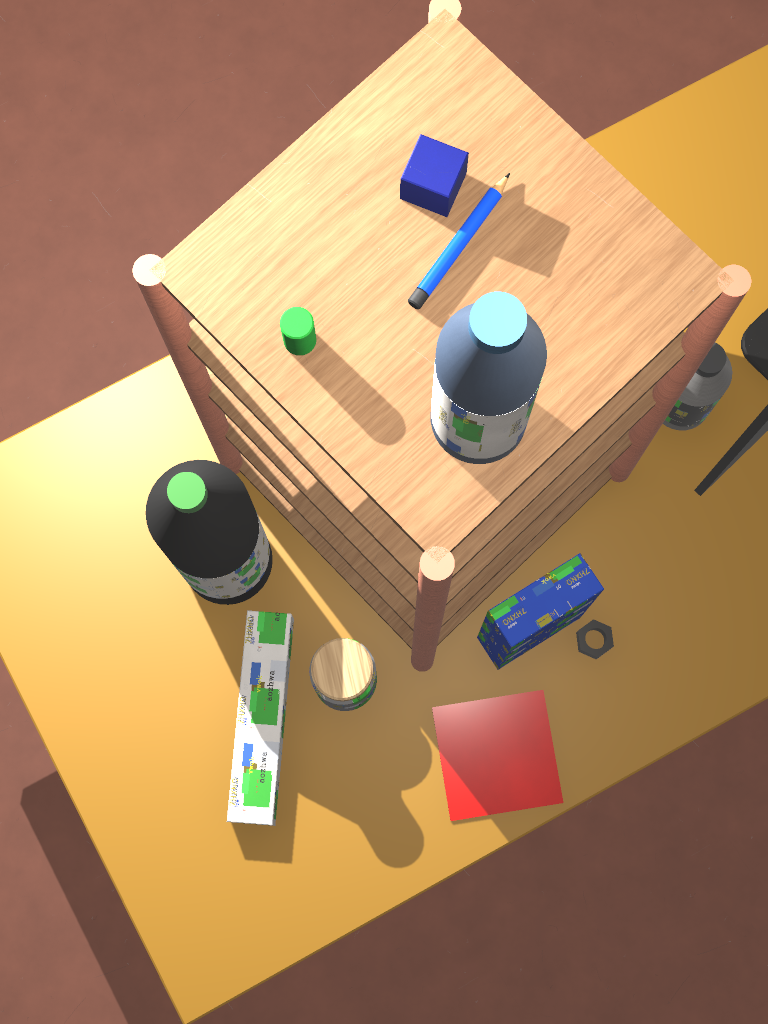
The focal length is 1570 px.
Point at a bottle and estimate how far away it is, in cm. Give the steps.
Position in the image: (210, 531)
Edge pixels: (166, 555), (255, 510)
Apparent size = √((255 - 166)² + (555 - 510)²) = 100 px
True size ≈ 8.2 cm
Depth = focal length × true size / apparent size = 1570 × 8.2 / 100 = 128.7 cm
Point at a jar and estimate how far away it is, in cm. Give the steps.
Position in the image: (343, 674)
Edge pixels: (343, 638), (343, 710)
Apparent size = 710 - 638 = 72 px
True size ≈ 6.9 cm
Depth = focal length × true size / apparent size = 1570 × 6.9 / 72 = 150.5 cm
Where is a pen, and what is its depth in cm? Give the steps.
Position in the image: (457, 244)
Edge pixels: (412, 306), (509, 173)
Apparent size = √((509 - 412)² + (306 - 173)²) = 165 px
True size ≈ 11.3 cm
Depth = focal length × true size / apparent size = 1570 × 11.3 / 165 = 107.5 cm
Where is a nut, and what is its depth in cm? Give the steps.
Position in the image: (603, 631)
Edge pixels: (578, 651), (610, 627)
Apparent size = √((610 - 578)² + (651 - 627)²) = 40 px
True size ≈ 3.9 cm
Depth = focal length × true size / apparent size = 1570 × 3.9 / 40 = 153.1 cm
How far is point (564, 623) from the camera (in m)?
1.448
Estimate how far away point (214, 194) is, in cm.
233.3
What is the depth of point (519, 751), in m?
1.485
